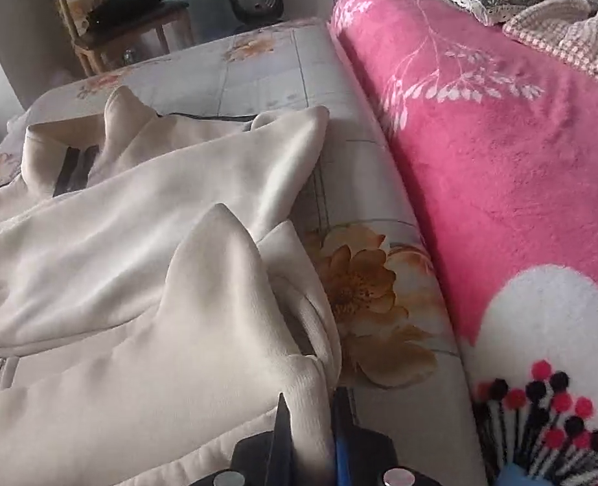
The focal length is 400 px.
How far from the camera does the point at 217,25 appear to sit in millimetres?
1733

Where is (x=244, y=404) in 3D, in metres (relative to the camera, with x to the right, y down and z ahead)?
(-0.022, 0.062, 0.145)

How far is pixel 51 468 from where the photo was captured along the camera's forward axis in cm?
14.3

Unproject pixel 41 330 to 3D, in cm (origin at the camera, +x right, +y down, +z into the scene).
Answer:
(-16.6, 4.9, 21.3)

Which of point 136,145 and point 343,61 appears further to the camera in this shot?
point 343,61

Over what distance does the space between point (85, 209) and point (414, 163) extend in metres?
0.273

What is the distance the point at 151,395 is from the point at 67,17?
170.4cm

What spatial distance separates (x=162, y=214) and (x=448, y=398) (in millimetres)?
218

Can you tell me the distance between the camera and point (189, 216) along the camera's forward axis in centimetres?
26.4

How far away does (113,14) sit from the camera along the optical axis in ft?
3.998

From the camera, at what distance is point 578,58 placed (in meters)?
0.409

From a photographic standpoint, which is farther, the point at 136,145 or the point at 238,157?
the point at 136,145

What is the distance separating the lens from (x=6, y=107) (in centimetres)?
141.2

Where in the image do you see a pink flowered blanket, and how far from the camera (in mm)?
[575, 242], 207 mm

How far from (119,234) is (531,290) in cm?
26.8

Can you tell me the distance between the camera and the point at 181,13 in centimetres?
126.2

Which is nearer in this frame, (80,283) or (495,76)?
(80,283)

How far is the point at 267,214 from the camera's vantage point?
25.8 centimetres
